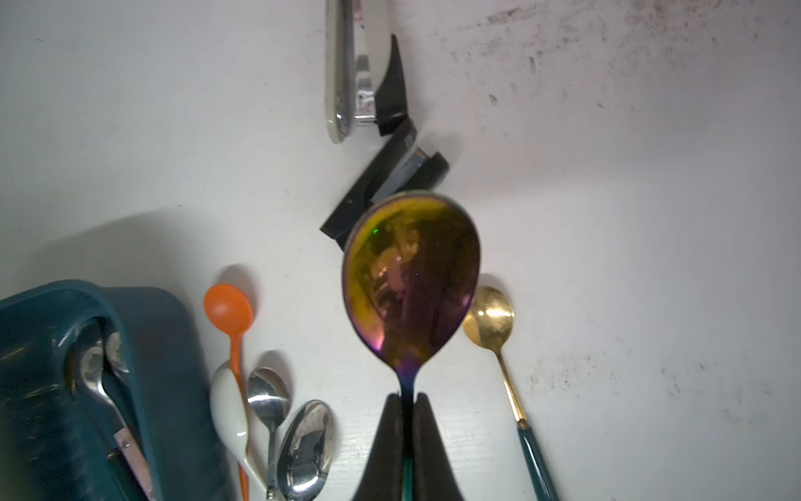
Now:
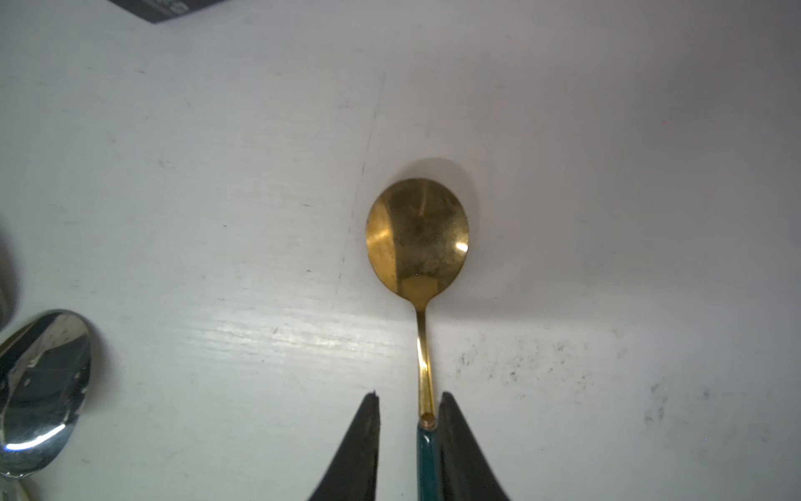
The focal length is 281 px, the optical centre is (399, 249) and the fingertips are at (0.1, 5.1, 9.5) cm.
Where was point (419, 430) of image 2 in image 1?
[519, 431]
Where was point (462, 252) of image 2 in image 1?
[511, 316]
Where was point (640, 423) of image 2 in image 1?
[667, 399]
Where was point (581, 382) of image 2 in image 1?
[612, 378]
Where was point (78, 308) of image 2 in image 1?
[321, 397]
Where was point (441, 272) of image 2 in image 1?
[503, 330]
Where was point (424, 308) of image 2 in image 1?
[499, 352]
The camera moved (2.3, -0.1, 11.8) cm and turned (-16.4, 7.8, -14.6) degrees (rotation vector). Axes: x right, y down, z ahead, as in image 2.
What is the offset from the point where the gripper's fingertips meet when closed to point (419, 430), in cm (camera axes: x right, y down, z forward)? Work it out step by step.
Same point in image 1: (519, 431)
Lens distortion: small
Without the rotation = (519, 431) rotated by (16.4, -7.8, 14.6) degrees = (432, 344)
Shift in y = 344 − 430 = -86 px
Pixels from centre = 344 − 249 = 95 px
Depth = (focal length × move down − pixels from centre × move ahead) / shift = (281 × (-0.1) − 95 × 11.8) / (-86) = (-28.1 − 1121) / (-86) = -1149.1 / (-86) = 13.4 cm
Right of the camera ≈ 1.0 cm
Down from the camera ≈ 8.0 cm
Offset = (right, down, depth) − fingertips = (1.0, 8.0, 13.4) − (0.1, 5.1, 9.5) = (0.9, 2.9, 3.9) cm
Would the fingertips close on that exact spot? no
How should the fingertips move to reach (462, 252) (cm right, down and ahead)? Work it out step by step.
Same point in image 1: (511, 316)
Lens distortion: small
Without the rotation = (511, 316) rotated by (16.4, -7.8, 14.6) degrees = (457, 253)
Shift in x = 457 − 462 = -5 px, too small to triangulate
Estimated depth ≈ 10.7 cm
Right of the camera = (x − centre x) × depth / focal length = (462 − 399) × 10.7 / 281 = 2.4 cm
Down from the camera = (y − centre y) × depth / focal length = (252 − 249) × 10.7 / 281 = 0.1 cm
Offset = (right, down, depth) − fingertips = (2.4, 0.1, 10.7) − (0.1, 5.1, 9.5) = (2.3, -5.0, 1.2) cm
Would the fingertips close on that exact spot? no
